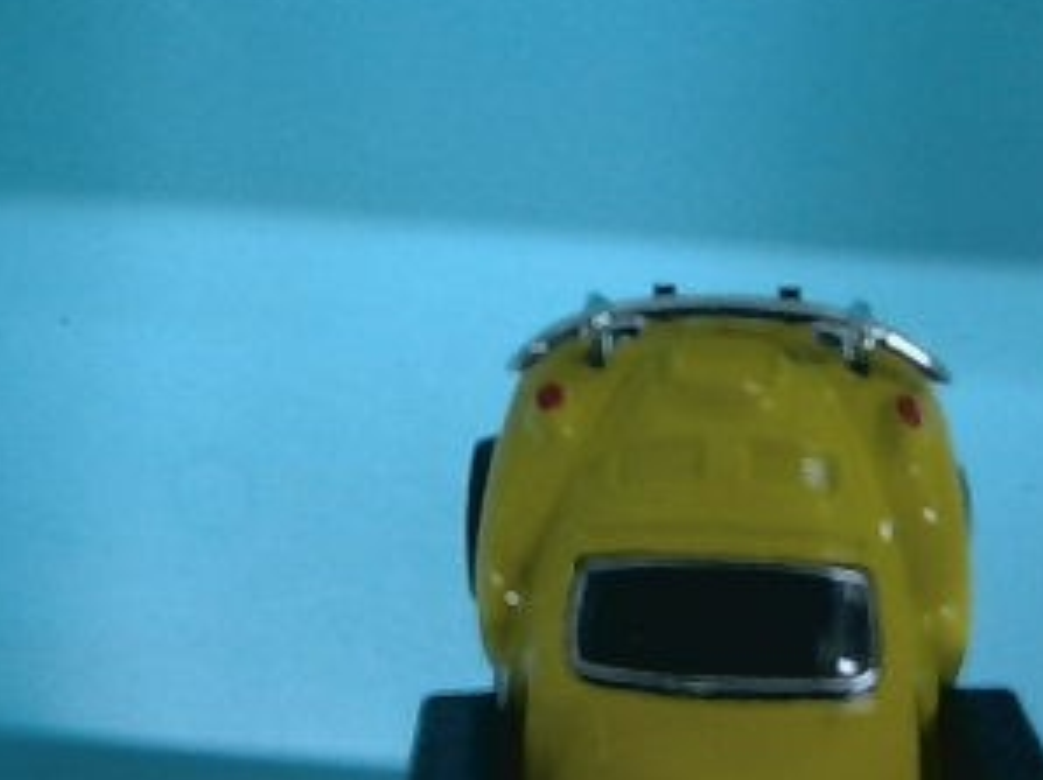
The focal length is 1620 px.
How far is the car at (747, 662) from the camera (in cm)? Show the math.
True size ≈ 4.3 cm
Opposite edges: (491, 662), (960, 662)
Apparent size = 960 - 491 = 469 px
Distance = focal length · true size / apparent size = 1620 · 4.3 / 469 = 14.9 cm
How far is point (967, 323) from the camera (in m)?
0.27
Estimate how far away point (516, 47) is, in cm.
26.8
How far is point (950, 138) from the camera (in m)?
0.27
